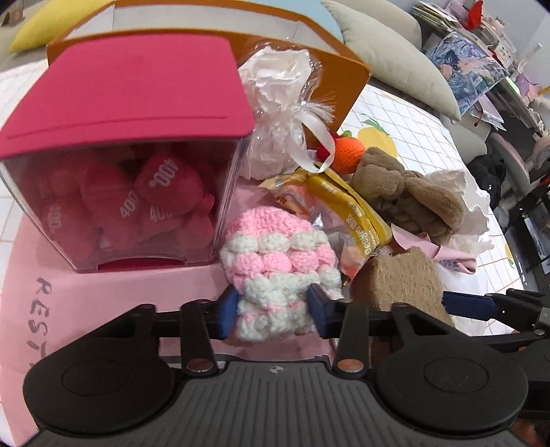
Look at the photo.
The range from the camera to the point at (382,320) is nine centimetres.
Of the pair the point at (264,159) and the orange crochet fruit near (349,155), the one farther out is the orange crochet fruit near (349,155).
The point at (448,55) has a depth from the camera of sixty-four centimetres.
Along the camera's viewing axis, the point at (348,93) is twenty-one centimetres out.
